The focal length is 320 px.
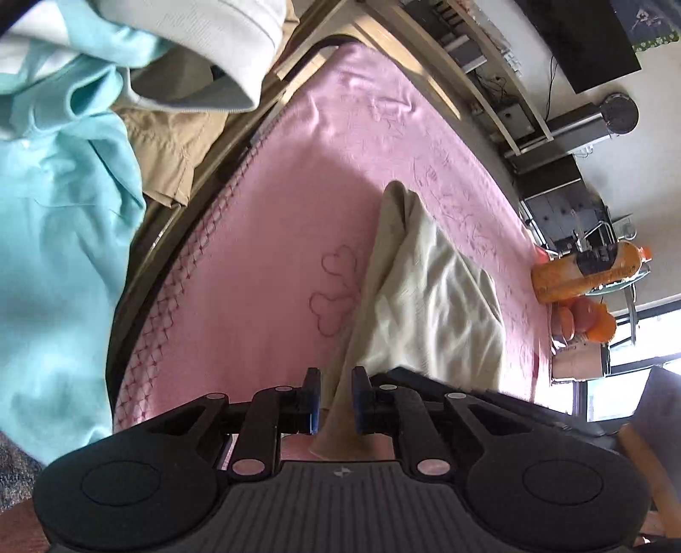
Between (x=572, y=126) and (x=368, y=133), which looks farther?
(x=572, y=126)

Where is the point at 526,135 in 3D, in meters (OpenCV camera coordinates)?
(1.456, -1.277, 1.976)

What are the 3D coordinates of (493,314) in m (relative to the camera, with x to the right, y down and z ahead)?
(0.172, 0.021, 0.334)

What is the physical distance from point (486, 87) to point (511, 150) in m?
0.56

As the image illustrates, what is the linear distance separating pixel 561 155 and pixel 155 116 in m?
2.83

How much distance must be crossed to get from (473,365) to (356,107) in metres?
0.33

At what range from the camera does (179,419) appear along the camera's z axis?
7.9cm

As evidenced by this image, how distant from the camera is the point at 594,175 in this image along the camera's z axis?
2052 millimetres

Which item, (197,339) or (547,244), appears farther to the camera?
(547,244)

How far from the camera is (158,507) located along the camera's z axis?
44 millimetres

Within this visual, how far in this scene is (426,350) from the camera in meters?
0.26

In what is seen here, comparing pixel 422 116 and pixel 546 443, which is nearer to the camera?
pixel 546 443

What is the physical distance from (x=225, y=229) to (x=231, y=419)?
14.2cm

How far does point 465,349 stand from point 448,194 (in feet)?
0.83

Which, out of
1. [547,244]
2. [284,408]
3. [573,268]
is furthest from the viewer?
[547,244]

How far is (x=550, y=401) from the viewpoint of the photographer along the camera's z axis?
60.9 cm

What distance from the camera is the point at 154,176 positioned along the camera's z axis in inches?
4.88

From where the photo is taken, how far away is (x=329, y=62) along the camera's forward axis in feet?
1.15

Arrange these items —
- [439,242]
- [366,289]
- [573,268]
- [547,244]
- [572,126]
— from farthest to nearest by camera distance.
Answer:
[547,244], [572,126], [573,268], [439,242], [366,289]

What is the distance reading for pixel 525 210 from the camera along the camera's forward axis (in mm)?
2243

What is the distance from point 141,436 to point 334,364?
0.16 meters

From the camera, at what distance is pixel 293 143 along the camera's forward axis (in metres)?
0.26

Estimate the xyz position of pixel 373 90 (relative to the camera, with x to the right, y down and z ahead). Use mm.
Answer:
(45, -299, 391)
